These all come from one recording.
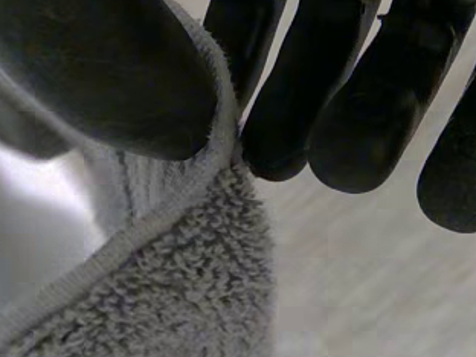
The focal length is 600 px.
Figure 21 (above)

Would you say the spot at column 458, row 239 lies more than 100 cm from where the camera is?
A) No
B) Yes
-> A
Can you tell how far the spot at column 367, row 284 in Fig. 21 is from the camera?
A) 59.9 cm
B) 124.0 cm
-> A
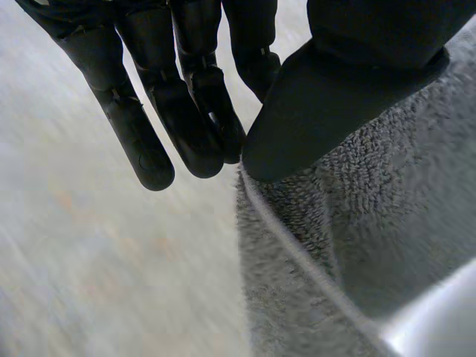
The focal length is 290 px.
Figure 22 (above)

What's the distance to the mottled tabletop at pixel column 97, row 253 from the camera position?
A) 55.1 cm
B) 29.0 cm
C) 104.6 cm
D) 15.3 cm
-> A
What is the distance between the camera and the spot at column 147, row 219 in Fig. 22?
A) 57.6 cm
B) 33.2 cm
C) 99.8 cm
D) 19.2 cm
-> A
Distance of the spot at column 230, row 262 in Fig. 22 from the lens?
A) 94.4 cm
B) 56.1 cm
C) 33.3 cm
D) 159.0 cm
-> B
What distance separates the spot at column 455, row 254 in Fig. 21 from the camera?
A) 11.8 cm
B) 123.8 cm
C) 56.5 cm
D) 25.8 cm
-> C
